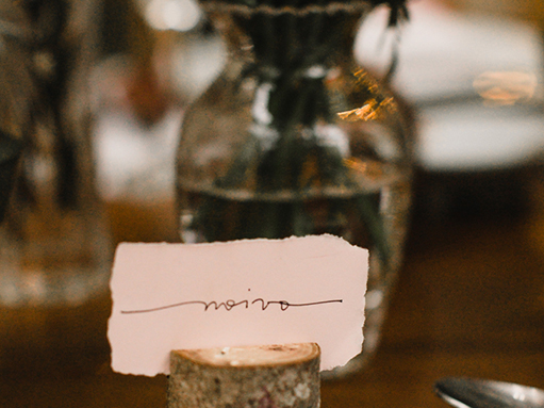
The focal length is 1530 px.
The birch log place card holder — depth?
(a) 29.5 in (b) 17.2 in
(b) 17.2 in

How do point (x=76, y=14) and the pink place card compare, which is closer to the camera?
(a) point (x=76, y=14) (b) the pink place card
(b) the pink place card

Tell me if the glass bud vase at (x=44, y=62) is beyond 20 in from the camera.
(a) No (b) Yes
(b) Yes

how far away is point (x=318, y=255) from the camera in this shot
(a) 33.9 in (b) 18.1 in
(b) 18.1 in

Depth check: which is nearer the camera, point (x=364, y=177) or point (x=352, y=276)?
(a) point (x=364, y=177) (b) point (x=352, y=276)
(b) point (x=352, y=276)

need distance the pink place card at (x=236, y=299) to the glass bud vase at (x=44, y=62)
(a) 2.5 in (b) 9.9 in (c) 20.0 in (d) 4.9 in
(b) 9.9 in

